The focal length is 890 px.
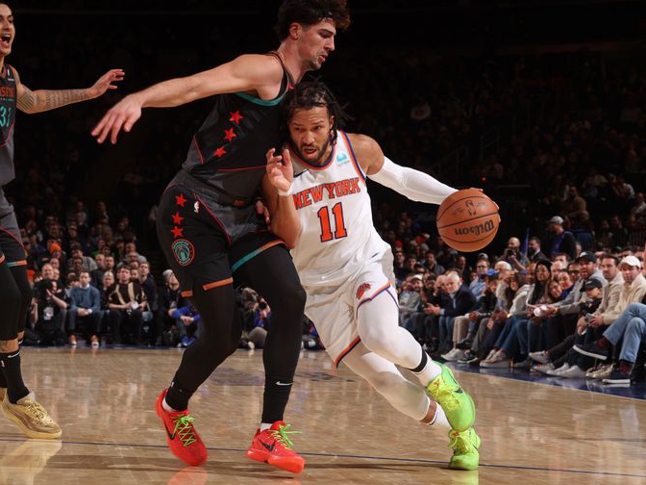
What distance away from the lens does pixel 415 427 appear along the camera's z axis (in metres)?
4.86

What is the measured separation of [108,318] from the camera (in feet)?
45.6

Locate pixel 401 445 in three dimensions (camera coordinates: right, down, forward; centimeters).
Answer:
(38, 97, 427)

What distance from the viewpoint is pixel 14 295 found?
4.33m

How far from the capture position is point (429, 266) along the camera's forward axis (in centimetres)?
1416

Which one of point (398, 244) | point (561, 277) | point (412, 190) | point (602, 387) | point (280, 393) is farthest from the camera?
point (398, 244)

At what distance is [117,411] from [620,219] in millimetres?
10516

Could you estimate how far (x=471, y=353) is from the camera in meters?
11.1

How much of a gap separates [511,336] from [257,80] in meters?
7.33

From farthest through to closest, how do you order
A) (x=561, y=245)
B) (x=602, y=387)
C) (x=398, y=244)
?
(x=398, y=244) → (x=561, y=245) → (x=602, y=387)

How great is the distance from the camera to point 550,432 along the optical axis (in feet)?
16.0

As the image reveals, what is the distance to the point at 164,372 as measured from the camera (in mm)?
8572

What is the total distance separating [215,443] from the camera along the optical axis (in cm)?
426

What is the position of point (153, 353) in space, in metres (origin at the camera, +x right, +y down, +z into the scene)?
(-2.21, 1.45, 11.60)

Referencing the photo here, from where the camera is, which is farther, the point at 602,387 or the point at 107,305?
the point at 107,305

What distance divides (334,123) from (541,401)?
348 centimetres

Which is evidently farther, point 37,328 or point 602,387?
point 37,328

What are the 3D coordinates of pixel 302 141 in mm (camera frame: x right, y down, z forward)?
(-87, -425, 3761)

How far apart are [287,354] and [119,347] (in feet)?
31.9

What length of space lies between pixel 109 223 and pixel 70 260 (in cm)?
381

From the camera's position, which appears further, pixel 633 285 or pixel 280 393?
pixel 633 285

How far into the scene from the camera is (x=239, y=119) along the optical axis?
3.56m

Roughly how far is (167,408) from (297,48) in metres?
1.60
